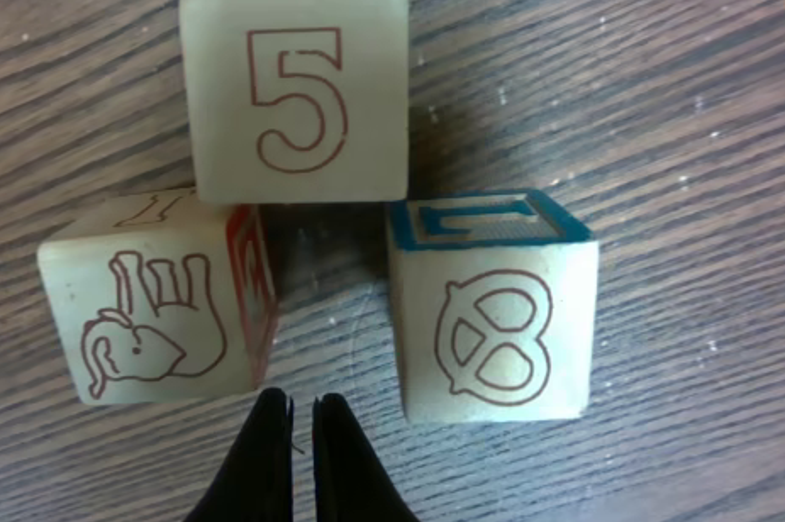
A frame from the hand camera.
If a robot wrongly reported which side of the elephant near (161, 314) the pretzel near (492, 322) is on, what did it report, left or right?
left

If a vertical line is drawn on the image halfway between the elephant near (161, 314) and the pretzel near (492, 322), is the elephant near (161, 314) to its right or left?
left

